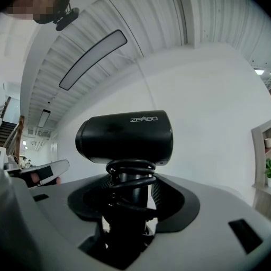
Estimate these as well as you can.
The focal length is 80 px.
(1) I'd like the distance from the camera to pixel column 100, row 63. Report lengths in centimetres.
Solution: 102.5 centimetres
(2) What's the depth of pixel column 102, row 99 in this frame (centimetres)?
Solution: 127.7 centimetres
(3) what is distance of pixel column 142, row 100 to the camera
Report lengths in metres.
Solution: 0.943 metres
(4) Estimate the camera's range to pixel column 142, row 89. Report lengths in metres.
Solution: 0.967 metres
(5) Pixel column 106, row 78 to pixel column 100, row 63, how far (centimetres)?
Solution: 33.6 centimetres
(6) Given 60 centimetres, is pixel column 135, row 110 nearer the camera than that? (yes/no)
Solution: no
